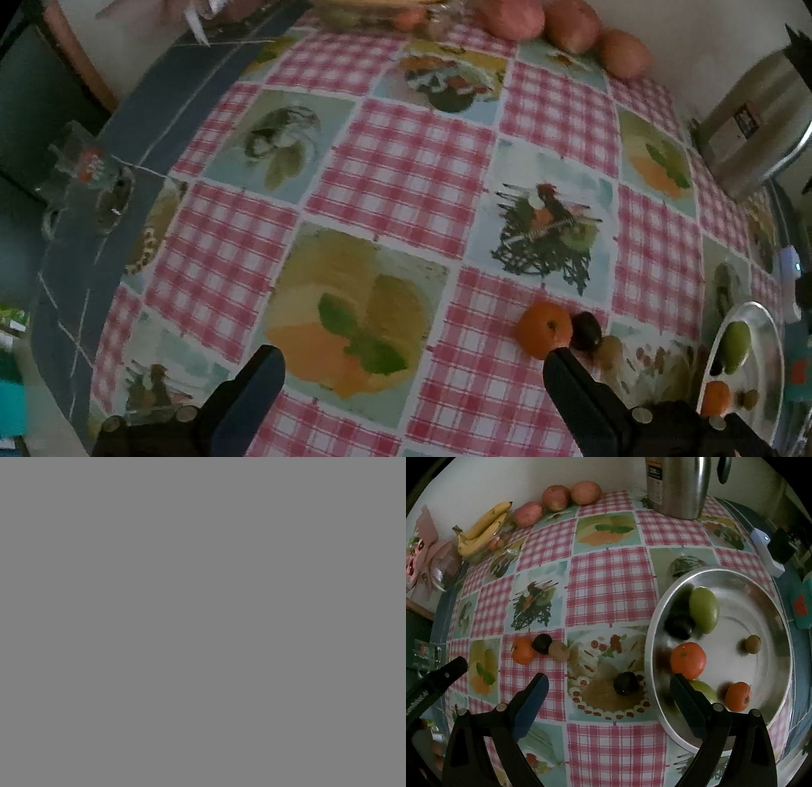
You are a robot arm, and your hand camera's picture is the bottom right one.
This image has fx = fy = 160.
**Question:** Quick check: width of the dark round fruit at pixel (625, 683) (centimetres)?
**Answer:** ~2.6 centimetres

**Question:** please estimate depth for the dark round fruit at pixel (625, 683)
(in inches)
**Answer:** ~6.0 inches

